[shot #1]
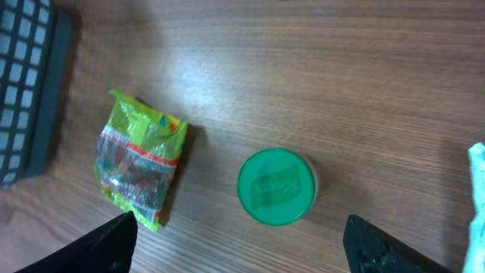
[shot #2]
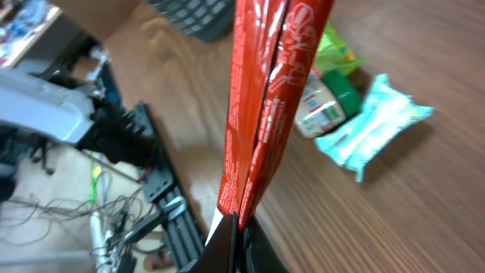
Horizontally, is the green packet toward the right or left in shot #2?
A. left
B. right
B
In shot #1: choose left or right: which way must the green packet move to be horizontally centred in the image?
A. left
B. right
B
